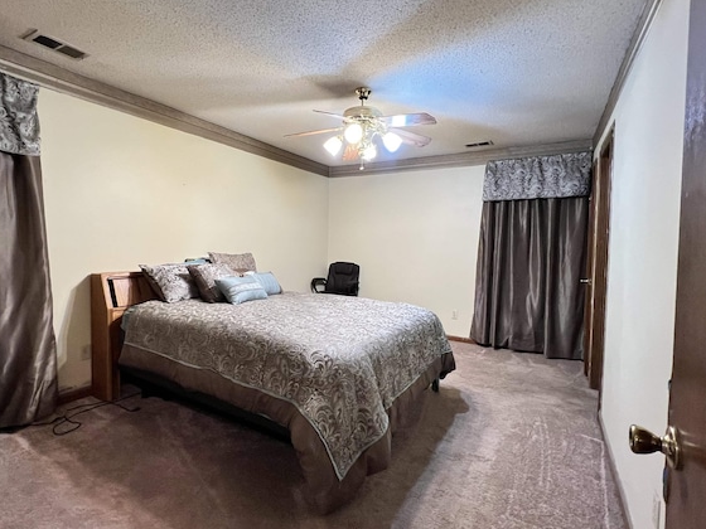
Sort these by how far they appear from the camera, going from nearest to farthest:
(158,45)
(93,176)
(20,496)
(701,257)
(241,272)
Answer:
(701,257) < (20,496) < (158,45) < (93,176) < (241,272)

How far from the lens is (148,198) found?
10.9 ft

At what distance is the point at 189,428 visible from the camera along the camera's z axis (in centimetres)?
251

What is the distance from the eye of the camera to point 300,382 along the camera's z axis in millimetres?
1893

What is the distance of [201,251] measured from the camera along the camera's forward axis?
152 inches

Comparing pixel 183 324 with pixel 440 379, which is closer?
pixel 183 324

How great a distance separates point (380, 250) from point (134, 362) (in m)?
3.47

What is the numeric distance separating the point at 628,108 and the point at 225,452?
10.0 ft

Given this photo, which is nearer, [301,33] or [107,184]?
[301,33]

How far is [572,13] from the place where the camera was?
190 centimetres

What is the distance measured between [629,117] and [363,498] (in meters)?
2.48

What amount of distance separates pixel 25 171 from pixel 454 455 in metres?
3.28

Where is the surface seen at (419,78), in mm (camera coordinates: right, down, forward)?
(460, -1305, 2683)

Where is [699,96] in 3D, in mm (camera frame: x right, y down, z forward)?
(597, -291, 677)

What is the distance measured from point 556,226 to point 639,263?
8.91ft

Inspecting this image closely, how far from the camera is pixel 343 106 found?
324 cm

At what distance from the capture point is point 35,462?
2092 millimetres

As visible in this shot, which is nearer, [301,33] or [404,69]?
[301,33]

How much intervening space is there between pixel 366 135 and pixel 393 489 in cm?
226

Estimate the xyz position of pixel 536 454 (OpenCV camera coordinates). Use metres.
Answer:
(1.10, 1.14, 2.37)

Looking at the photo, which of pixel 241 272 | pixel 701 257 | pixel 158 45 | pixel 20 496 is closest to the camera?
pixel 701 257

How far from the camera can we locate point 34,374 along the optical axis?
8.16ft

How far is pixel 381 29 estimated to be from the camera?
207 cm
